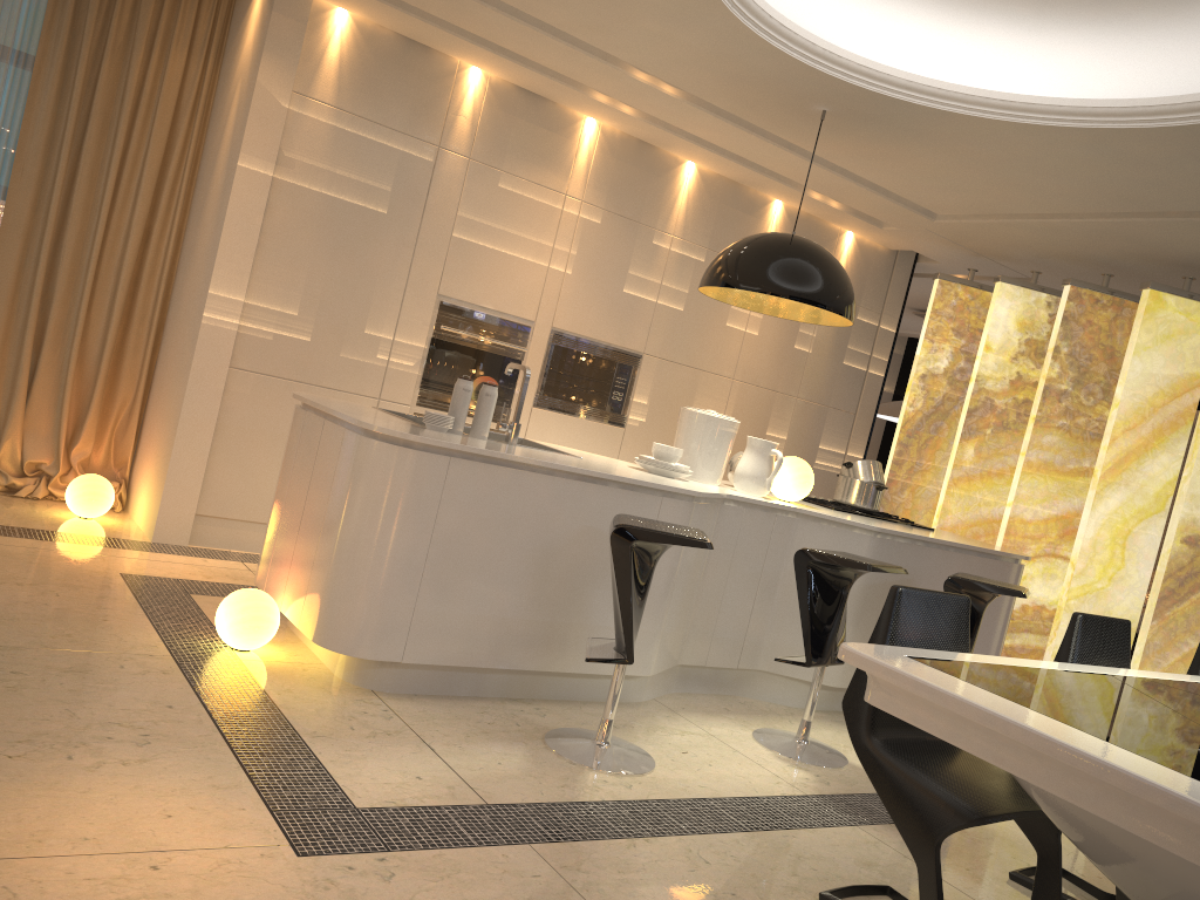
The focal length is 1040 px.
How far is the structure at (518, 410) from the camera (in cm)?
404.5
